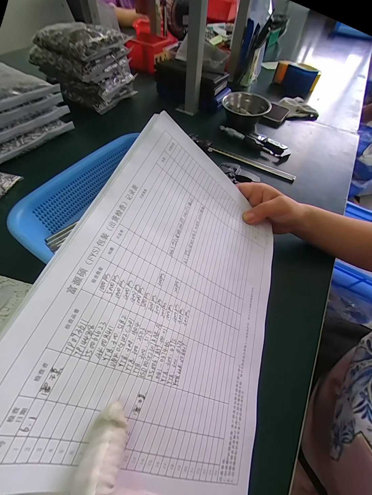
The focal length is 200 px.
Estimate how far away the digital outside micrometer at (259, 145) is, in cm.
51.8
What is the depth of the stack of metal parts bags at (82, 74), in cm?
54.7
